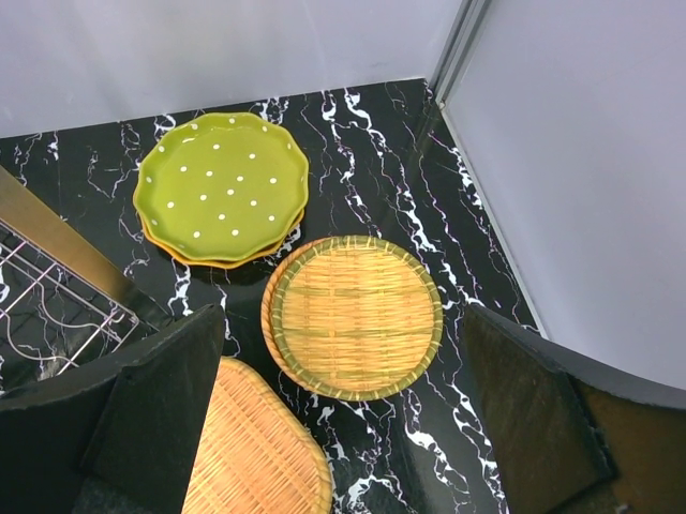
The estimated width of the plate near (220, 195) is 19.3 cm.
